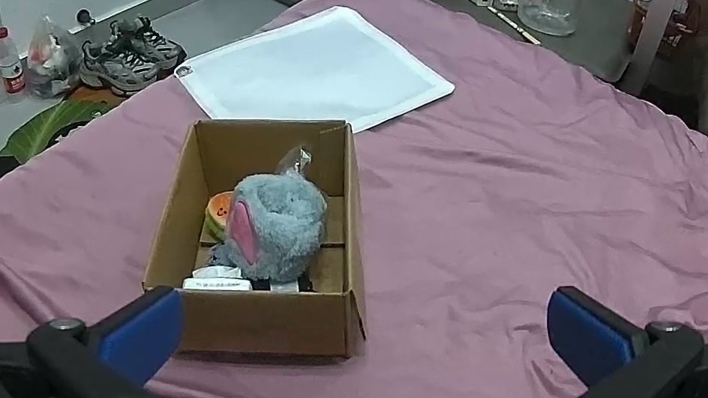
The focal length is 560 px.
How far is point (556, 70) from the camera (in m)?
0.80
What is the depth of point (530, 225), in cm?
55.6
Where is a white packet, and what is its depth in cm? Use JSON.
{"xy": [219, 282], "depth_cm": 39.2}
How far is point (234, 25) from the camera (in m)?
1.74
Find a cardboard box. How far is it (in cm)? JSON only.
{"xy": [253, 318], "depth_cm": 38.2}
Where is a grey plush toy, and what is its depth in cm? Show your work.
Position in the image: (276, 225)
Edges: (230, 211), (323, 241)
Size in pixels = √((323 - 230)² + (241 - 211)²) = 98 px
Actual size ≈ 7.8 cm
Depth = focal length × actual size / size in pixels = 560 × 7.8 / 98 = 44.6 cm
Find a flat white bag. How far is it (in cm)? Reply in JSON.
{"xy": [317, 71], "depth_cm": 73.5}
